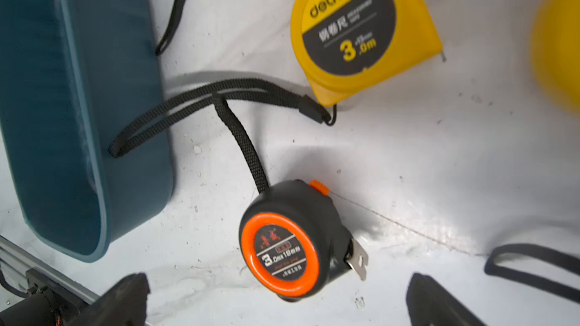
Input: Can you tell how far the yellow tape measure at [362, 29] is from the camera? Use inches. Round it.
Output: 4
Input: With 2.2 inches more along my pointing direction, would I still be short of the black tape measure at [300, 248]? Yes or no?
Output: No.
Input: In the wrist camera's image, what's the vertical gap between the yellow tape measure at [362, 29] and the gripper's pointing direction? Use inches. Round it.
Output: 3 up
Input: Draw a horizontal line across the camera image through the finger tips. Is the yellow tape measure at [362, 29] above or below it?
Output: Above.
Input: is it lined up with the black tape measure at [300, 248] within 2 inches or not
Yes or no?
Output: Yes.
